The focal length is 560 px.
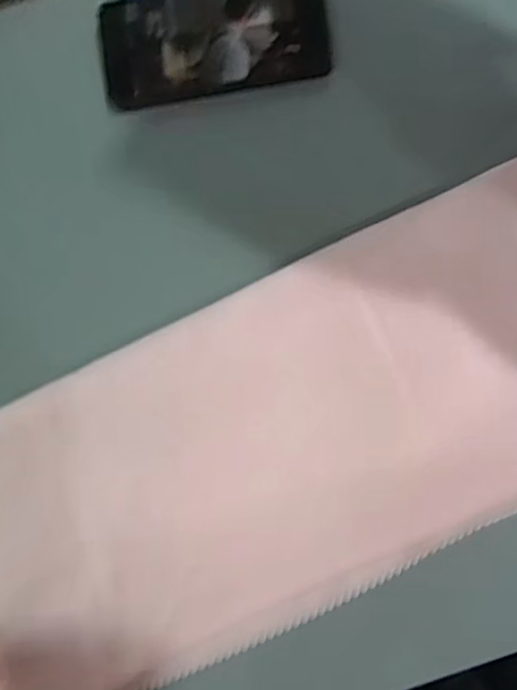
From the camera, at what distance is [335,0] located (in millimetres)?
440

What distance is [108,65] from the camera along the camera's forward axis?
1.556 feet

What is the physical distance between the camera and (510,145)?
41.1cm

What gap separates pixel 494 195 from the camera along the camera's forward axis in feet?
1.206

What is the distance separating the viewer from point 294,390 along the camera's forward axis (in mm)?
374

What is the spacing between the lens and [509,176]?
36.8cm

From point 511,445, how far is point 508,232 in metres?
0.141

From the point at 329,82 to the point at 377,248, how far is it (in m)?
0.139

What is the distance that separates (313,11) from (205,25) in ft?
0.257

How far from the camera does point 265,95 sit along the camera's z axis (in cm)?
44.1

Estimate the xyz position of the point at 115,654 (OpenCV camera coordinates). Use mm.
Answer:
(-92, 206, 368)

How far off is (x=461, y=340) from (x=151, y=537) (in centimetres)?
24.3

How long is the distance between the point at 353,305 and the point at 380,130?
0.484ft

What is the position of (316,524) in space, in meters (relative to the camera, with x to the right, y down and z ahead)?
(0.041, 0.121, 0.361)

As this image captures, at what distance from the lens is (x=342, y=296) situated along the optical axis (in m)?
0.379

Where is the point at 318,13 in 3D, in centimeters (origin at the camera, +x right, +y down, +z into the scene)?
(5.0, -23.3, 44.0)

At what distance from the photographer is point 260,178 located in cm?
44.1
